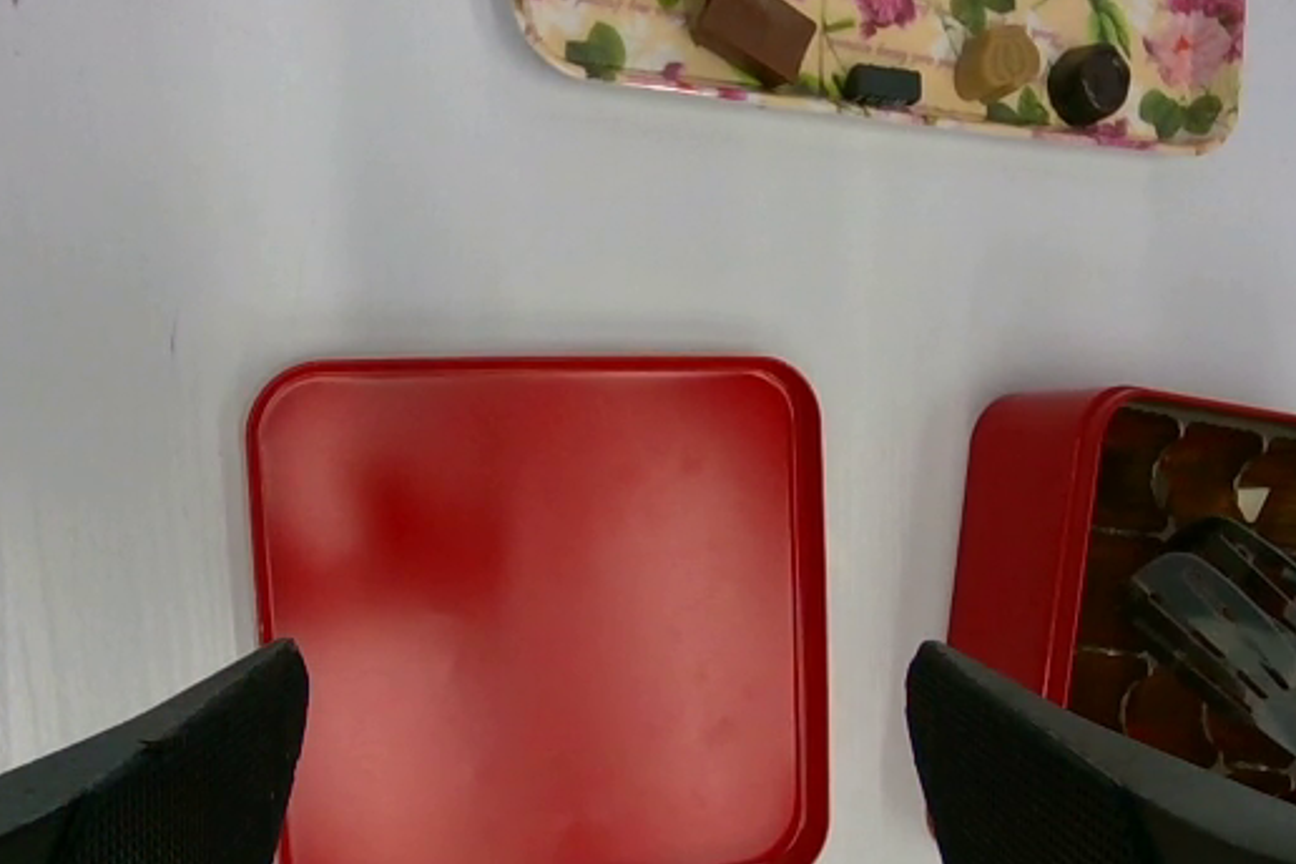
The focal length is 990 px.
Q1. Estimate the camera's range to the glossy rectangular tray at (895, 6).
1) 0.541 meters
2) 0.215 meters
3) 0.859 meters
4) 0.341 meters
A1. 4)

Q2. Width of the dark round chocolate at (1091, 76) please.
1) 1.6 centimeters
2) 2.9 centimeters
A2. 2)

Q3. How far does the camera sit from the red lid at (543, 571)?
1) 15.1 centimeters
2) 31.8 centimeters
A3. 2)

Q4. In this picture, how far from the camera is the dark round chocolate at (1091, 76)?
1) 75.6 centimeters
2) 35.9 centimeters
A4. 2)

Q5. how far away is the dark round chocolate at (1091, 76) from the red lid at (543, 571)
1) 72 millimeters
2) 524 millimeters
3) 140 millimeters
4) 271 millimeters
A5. 4)

